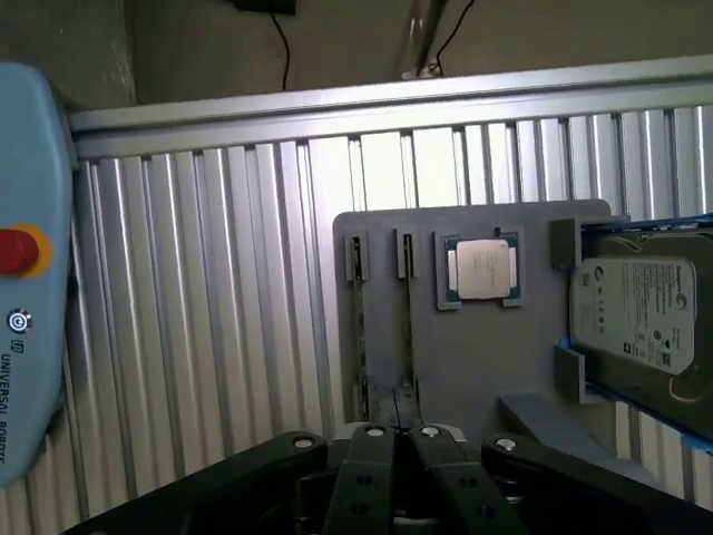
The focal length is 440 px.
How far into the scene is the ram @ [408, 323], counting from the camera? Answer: ~0.330 metres
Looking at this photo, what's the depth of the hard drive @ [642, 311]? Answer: ~0.242 metres
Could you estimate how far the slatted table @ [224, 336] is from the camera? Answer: ~0.340 metres
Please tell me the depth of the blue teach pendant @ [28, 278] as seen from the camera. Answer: ~0.295 metres
